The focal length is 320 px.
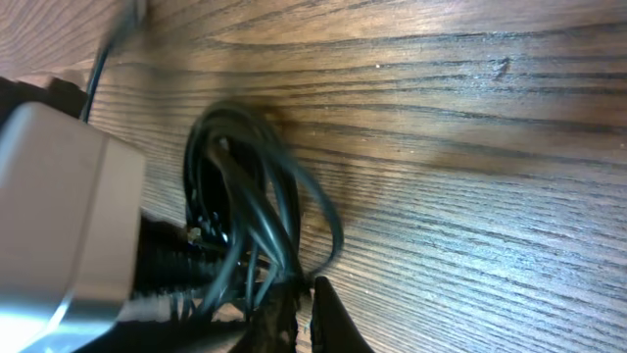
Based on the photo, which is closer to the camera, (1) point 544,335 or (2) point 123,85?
(1) point 544,335

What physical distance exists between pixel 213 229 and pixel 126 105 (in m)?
0.109

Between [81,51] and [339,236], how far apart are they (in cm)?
22.0

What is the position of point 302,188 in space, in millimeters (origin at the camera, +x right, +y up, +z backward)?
(-4, -6, -145)

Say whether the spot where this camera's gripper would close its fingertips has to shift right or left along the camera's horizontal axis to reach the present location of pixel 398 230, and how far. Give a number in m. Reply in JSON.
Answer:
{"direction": "right", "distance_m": 0.035}

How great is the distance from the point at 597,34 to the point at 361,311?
0.133 metres

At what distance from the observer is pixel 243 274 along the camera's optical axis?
0.514ft

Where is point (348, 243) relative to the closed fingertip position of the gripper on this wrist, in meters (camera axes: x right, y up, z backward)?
(0.017, 0.004, -0.047)

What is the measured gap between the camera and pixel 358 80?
113 mm

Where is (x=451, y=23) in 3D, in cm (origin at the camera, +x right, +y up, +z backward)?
(4.0, 4.4, -9.1)

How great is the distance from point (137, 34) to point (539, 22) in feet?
0.611

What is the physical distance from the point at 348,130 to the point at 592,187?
0.245 ft

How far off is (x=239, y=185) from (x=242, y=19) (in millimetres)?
69

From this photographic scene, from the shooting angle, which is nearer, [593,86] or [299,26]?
[593,86]

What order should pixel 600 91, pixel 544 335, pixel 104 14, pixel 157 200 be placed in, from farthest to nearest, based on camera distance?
pixel 157 200 > pixel 104 14 > pixel 544 335 > pixel 600 91

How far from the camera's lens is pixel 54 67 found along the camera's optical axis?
10.01 inches

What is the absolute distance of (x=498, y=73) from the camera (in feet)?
0.290

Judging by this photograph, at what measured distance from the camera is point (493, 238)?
0.345 ft

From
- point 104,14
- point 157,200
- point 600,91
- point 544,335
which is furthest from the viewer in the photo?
point 157,200

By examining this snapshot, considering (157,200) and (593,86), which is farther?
(157,200)

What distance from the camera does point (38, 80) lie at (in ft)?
0.930

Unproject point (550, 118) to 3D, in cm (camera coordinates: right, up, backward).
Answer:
(6.5, 1.5, -8.5)

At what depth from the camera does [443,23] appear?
9.2cm

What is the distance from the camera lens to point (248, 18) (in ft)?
0.425

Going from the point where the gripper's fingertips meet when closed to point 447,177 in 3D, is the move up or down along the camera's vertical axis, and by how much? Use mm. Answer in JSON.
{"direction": "up", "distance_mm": 34}

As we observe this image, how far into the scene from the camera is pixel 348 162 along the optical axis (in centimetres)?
12.7

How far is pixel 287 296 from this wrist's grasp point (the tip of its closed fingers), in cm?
1.8
